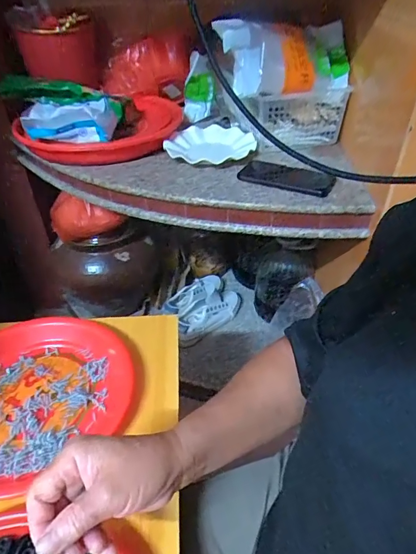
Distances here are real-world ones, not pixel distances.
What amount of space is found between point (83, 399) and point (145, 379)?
2.98 inches

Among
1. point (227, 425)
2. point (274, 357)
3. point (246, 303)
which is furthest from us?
point (246, 303)

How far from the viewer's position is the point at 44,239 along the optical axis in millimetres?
1042

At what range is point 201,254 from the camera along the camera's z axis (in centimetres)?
125.5

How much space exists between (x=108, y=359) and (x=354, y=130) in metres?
0.69

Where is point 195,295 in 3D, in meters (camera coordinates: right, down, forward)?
(-0.035, 0.054, 1.138)

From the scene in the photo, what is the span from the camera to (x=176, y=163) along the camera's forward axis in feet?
2.52

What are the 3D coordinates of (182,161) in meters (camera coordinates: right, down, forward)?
(-0.050, -0.229, 0.779)

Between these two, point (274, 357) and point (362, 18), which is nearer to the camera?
point (274, 357)

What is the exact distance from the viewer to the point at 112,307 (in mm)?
1146

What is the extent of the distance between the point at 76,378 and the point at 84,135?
0.47m

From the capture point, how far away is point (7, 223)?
0.97m

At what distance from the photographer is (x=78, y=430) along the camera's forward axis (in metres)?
0.43

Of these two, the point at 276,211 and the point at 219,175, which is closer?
the point at 276,211

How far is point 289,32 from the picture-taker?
730 mm

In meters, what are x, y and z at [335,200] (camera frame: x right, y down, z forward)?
(0.216, -0.131, 0.670)

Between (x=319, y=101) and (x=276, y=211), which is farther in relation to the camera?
(x=319, y=101)

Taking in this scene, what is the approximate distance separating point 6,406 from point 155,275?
28.19 inches

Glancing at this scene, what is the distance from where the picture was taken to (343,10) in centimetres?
76.7

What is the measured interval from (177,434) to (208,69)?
0.89 m

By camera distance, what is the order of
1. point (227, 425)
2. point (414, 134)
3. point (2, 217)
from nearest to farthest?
point (227, 425) < point (414, 134) < point (2, 217)

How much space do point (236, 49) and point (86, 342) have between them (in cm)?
57.3

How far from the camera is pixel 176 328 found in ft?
1.82
